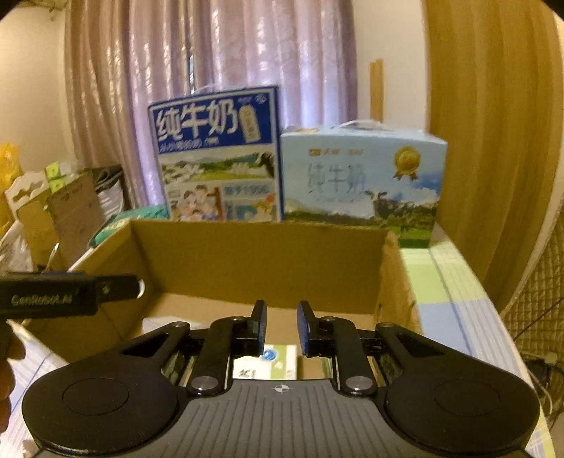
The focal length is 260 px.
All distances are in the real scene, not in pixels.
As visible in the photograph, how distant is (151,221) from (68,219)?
3.226ft

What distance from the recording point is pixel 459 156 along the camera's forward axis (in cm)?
47.4

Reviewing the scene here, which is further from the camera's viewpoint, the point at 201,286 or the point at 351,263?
the point at 201,286

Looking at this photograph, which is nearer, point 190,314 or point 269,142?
point 190,314

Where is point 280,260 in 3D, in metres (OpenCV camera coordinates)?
(0.000, 0.020, 0.303)

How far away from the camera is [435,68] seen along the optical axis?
0.386 m

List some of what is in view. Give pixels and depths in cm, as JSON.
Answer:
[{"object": "light blue milk case", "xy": [363, 180], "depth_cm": 39.8}, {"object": "open cardboard box", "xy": [261, 254], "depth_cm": 30.3}, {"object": "tall blue milk carton", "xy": [219, 155], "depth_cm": 40.9}]

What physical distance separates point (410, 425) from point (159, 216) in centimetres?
55.4

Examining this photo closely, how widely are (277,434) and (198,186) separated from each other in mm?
445

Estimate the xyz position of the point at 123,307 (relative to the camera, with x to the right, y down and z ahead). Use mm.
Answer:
(-213, 88, 308)

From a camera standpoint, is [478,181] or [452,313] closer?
[452,313]

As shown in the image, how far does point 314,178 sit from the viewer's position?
410 millimetres

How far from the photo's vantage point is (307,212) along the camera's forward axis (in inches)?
17.41

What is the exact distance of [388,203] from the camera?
41.1 cm

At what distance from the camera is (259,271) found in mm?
318

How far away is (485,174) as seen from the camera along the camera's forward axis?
482mm

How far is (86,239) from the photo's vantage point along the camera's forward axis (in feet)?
3.425

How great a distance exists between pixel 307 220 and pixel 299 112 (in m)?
0.972
